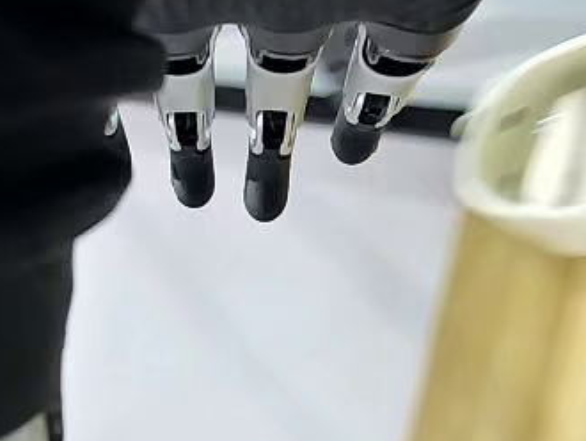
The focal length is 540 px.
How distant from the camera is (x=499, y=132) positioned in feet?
0.960

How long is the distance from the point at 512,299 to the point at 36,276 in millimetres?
361

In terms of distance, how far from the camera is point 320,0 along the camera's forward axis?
0.257ft

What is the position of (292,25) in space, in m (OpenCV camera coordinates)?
(0.000, -0.030, 0.083)

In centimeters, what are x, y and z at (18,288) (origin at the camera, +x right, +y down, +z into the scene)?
(-2.7, 0.7, 5.0)

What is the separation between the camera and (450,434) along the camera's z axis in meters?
0.383

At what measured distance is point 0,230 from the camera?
0.047 m

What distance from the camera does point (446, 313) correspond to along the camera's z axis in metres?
0.387

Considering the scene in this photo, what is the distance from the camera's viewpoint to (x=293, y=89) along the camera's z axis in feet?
0.479

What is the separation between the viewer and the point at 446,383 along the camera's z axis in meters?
0.386

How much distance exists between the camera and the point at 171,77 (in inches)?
4.91

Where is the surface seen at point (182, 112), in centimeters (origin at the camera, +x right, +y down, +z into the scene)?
(-3.0, -2.9, 14.1)

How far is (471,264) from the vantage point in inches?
15.07
